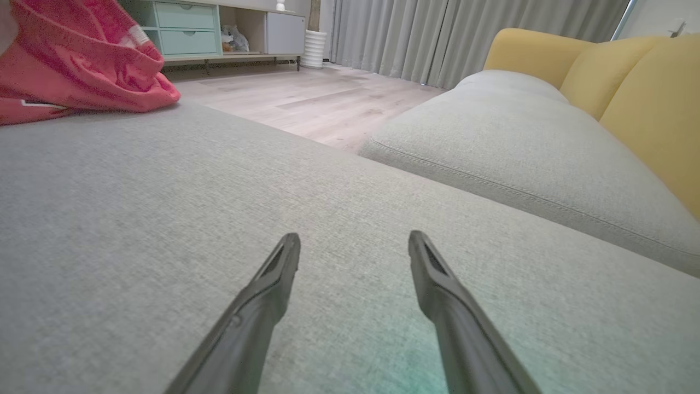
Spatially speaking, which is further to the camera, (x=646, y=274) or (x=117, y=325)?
(x=646, y=274)

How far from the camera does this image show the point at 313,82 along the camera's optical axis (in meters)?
2.418

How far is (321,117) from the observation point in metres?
1.622

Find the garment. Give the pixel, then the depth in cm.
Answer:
(82, 71), 25.0 cm

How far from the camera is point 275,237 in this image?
0.150 metres

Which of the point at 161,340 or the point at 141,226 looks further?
the point at 141,226

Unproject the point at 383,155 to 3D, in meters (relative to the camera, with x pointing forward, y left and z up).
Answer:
(0.451, -0.055, 0.106)

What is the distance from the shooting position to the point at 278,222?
16.1 cm

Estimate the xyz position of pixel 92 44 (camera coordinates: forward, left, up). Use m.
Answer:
(0.253, 0.258, 0.174)

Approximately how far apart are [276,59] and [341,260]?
3.461 meters

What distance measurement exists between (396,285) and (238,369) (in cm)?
8.7

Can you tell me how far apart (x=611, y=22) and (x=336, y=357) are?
3.728 metres

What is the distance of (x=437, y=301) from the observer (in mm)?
77

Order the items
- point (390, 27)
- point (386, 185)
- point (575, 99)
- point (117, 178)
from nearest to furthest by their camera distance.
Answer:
point (117, 178)
point (386, 185)
point (575, 99)
point (390, 27)

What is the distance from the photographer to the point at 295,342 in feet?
0.340

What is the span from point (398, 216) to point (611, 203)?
0.366 m

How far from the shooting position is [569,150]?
0.452 metres

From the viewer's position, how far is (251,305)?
0.243 feet
